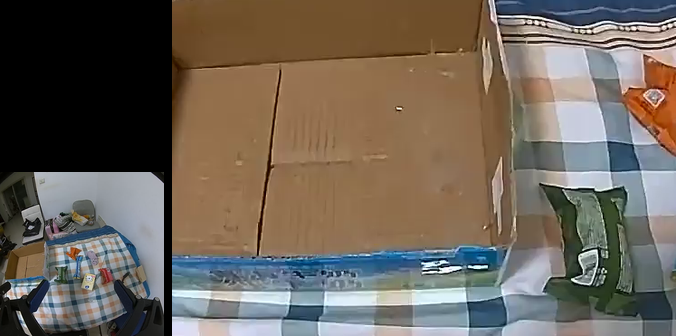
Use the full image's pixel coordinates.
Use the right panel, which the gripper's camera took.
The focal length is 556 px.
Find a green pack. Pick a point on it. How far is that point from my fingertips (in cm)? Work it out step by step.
Where the fingertips would meet: at (435, 322), depth ≈ 13.1 cm
Green pack: at (589, 238), depth ≈ 42.7 cm
Ahead = object depth − fingertip depth = 42.7 − 13.1 = 29.6 cm
Right of the fingertips ≈ 12.1 cm
Down from the fingertips ≈ 1.3 cm
Total distance = √(ahead² + right² + down²) = √(29.6² + 12.1² + 1.3²) = 32.0 cm
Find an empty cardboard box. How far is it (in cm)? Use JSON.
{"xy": [293, 142], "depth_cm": 50.9}
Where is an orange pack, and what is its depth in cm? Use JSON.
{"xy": [664, 97], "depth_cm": 47.9}
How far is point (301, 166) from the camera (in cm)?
49.9
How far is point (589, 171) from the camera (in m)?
0.50
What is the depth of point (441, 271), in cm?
39.9
